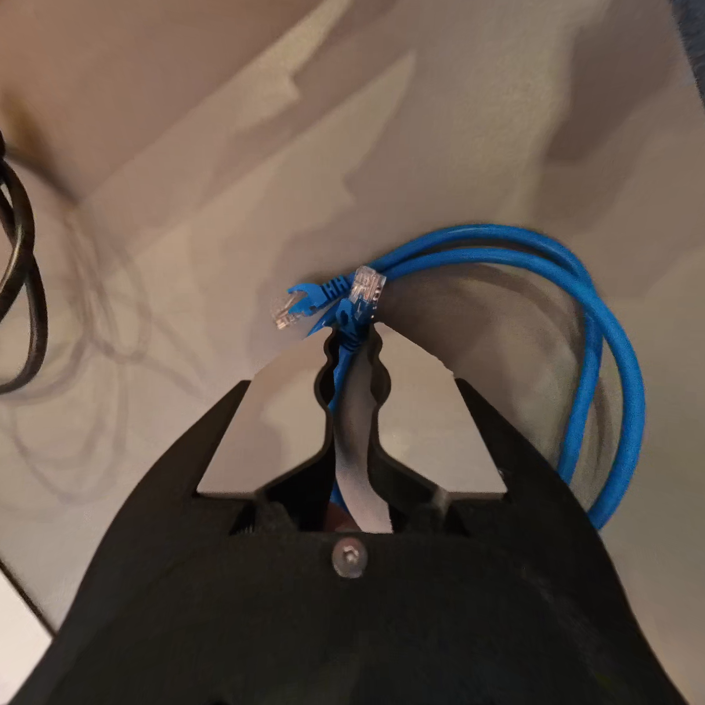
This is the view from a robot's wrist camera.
Input: the camera and the point at (474, 344) less than 20 cm apart? (yes/no)
Output: Yes
Input: the camera and the point at (615, 308) less than 7 cm apart? (yes/no)
Output: No
Input: the camera and the point at (626, 535) less than 9 cm apart? (yes/no)
Output: No
